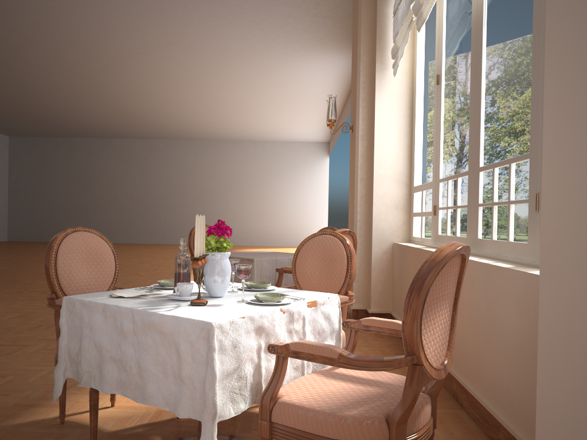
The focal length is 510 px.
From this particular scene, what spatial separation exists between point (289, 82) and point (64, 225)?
1240 centimetres

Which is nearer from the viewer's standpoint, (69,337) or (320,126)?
(69,337)

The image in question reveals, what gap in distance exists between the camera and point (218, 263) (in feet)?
6.38

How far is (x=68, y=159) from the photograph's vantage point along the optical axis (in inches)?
763

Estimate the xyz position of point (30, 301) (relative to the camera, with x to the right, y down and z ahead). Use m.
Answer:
(-3.03, 0.86, 5.86)

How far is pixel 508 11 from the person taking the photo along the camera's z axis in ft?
8.55

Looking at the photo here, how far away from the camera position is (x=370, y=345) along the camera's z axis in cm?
405

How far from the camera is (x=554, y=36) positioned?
3.62ft

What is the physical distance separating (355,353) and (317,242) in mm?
1363

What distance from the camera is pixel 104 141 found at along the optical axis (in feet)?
63.5

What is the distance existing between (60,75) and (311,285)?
33.4 feet

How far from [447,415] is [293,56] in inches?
311

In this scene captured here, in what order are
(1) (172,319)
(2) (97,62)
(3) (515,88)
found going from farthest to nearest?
(2) (97,62) → (3) (515,88) → (1) (172,319)

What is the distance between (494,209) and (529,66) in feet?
2.47

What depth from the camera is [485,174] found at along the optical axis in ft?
9.43

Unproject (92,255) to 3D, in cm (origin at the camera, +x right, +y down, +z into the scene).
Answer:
(-102, 15, 256)

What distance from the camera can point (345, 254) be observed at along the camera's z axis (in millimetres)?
2691

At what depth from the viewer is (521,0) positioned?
2.45 meters

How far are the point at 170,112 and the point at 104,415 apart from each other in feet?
42.4

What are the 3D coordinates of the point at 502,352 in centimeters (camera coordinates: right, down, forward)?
(91, 55, 220)

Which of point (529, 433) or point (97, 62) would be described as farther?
point (97, 62)

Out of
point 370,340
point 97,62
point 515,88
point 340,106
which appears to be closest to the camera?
point 515,88

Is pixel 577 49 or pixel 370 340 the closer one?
pixel 577 49
